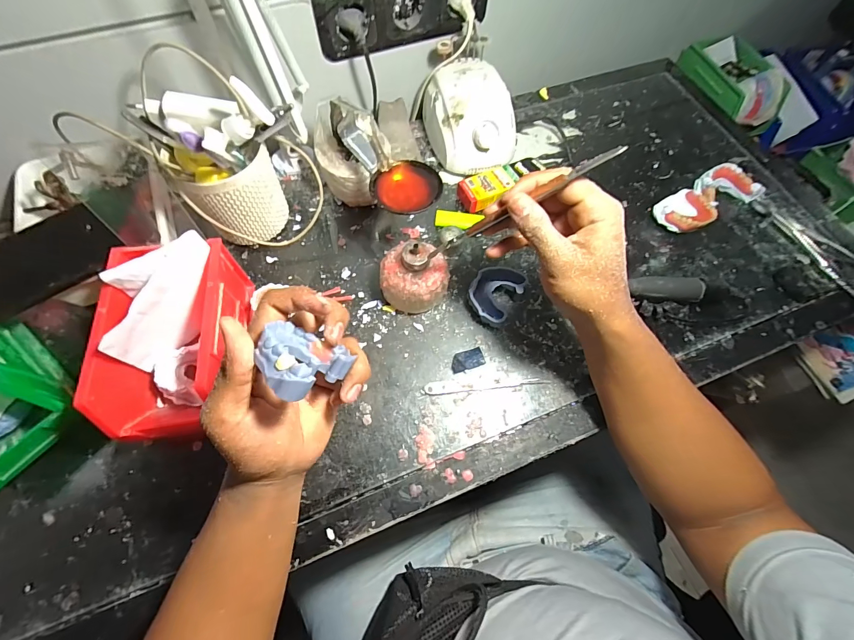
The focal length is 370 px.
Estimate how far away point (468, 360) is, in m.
0.40
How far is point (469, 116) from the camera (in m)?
0.47
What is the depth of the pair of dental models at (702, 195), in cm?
49.2
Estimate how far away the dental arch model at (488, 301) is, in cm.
42.6
